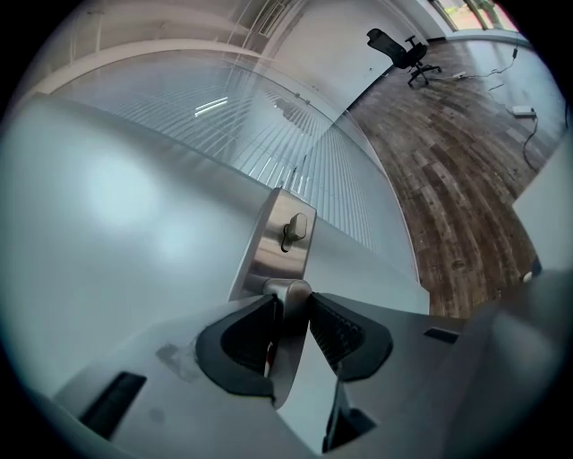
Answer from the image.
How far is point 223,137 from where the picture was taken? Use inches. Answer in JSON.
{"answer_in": 11.4}
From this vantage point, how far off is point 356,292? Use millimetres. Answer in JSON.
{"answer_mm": 313}
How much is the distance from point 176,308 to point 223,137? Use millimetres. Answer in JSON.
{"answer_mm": 373}
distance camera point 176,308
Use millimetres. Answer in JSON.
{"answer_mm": 128}
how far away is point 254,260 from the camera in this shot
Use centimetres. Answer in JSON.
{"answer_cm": 12.0}
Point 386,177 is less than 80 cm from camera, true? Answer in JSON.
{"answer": false}
